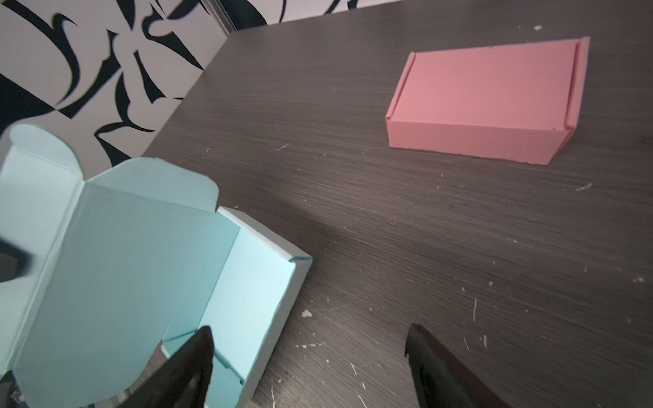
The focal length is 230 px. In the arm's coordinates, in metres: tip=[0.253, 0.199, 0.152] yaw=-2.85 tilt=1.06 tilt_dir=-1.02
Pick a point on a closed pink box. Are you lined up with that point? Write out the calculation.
Closed pink box: pixel (487, 98)
Spot straight below the gripper: (381, 345)
Gap right in the image ≈ 0.136 m
Gap up in the image ≈ 0.189 m
Image right, in the arm's axes = (cos(yaw), sin(yaw)) = (cos(-2.85), sin(-2.85)) = (-0.958, -0.287)
Image up, in the arm's axes = (-sin(yaw), cos(yaw)) = (0.287, -0.958)
Move = gap right · image right + gap up · image up = 0.136 · (-0.958, -0.287) + 0.189 · (0.287, -0.958) = (-0.076, -0.220) m
Target = tip + move = (0.253, 0.199) + (-0.076, -0.220) = (0.177, -0.021) m
Length of the move = √((-0.076)² + (-0.220)²) = 0.233 m
Lined up (within 0.02 m)? 0.233 ≥ 0.02, so no
